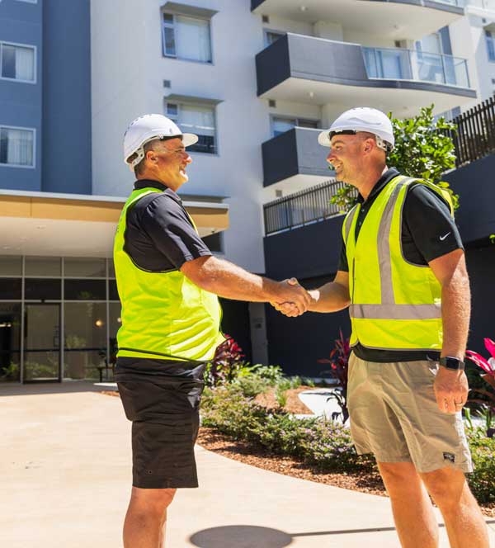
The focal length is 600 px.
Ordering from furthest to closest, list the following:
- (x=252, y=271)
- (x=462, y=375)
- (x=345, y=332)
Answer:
(x=252, y=271), (x=345, y=332), (x=462, y=375)

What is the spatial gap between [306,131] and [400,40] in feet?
26.3

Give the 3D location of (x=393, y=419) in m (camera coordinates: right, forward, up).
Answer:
(0.68, 2.82, -0.68)

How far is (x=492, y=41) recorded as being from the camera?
28188 mm

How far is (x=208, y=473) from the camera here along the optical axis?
18.8ft

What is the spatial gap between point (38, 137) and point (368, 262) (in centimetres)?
2014

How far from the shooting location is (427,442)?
2.58 metres

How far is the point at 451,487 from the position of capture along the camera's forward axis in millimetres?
2531

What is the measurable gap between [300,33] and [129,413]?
2263 centimetres

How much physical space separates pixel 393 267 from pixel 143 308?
118 centimetres

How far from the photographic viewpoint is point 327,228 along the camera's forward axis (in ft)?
59.3

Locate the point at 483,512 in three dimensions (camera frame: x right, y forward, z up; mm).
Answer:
(1669, 4266, -1692)

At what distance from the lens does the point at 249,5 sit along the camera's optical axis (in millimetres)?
22297

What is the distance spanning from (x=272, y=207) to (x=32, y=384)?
31.8 feet

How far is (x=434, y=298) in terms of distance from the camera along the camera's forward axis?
2.78 meters

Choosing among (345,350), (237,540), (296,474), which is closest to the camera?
(237,540)

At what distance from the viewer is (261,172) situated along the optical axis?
21.4 m

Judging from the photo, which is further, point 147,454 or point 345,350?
point 345,350

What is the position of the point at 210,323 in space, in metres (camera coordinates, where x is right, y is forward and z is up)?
(-0.18, 2.90, -0.24)

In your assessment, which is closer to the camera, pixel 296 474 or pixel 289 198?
pixel 296 474

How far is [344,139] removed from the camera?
312 cm

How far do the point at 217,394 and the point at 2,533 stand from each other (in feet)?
20.1
